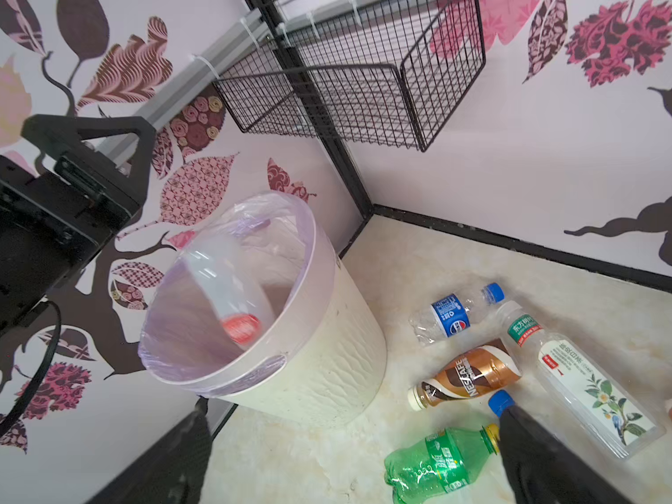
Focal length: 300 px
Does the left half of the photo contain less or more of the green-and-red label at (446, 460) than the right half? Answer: less
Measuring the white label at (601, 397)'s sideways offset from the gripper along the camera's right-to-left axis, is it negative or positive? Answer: negative
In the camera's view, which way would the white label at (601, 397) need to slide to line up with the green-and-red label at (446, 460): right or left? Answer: left
